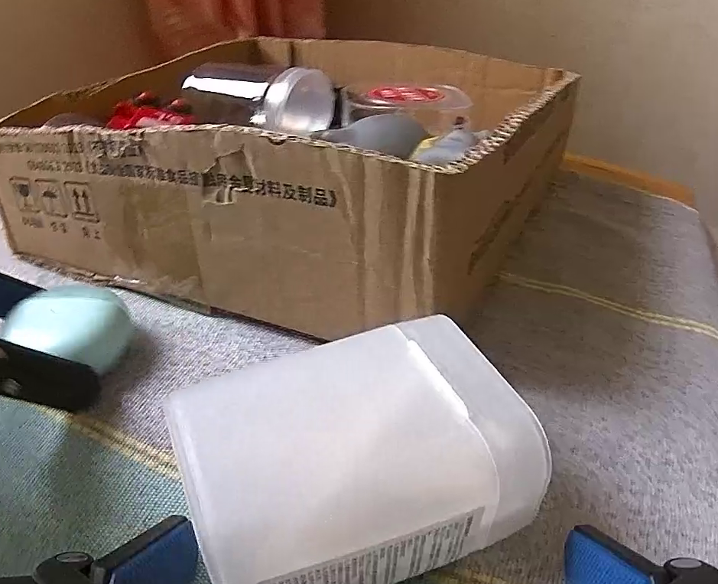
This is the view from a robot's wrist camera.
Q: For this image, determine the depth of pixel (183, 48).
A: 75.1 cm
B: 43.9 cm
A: A
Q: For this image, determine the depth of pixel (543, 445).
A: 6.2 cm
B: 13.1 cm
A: B
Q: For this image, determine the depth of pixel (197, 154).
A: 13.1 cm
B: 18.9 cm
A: B
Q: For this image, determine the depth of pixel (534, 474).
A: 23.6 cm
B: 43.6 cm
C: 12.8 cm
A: C
